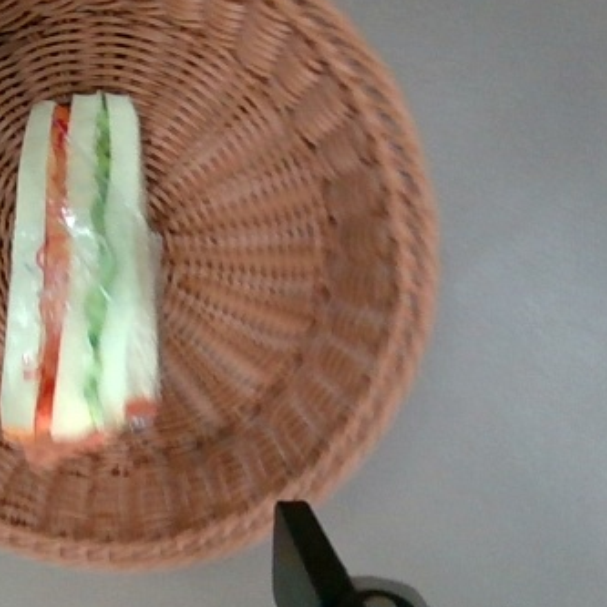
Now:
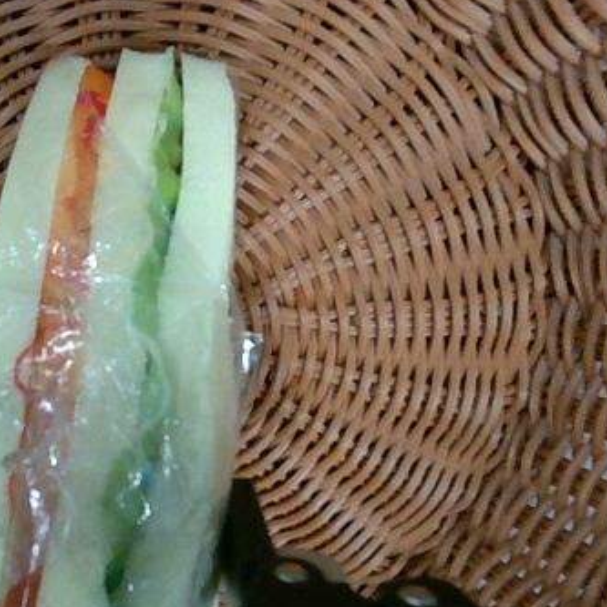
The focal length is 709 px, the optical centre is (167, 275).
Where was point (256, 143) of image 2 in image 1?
[153, 140]
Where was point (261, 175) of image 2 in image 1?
[155, 158]
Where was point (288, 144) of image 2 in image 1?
[169, 140]
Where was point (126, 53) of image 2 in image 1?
[75, 96]
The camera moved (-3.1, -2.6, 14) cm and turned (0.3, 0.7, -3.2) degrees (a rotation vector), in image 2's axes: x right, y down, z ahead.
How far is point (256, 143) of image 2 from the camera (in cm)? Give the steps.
Match in image 1: (153, 140)
Lens distortion: small
With the camera's turn undone = (153, 140) rotated by (-0.3, -0.7, 3.2) degrees = (152, 143)
Disparity in x = 152 - 256 = -104 px
Pixels from centre = 152 - 167 = -15 px
Depth = (focal length * move right - pixels from centre * move ahead) / disparity = (709 * (-3.1) - (-15) * 14) / (-104) = (-2197.9 - (-210)) / (-104) = -1987.9 / (-104) = 19.1 cm
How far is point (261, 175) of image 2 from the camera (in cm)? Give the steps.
Match in image 1: (155, 158)
Lens distortion: small
With the camera's turn undone = (155, 158) rotated by (-0.3, -0.7, 3.2) degrees = (153, 161)
Disparity in x = 153 - 261 = -108 px
Pixels from centre = 153 - 167 = -14 px
Depth = (focal length * move right - pixels from centre * move ahead) / disparity = (709 * (-3.1) - (-14) * 14) / (-108) = (-2197.9 - (-196)) / (-108) = -2001.9 / (-108) = 18.5 cm
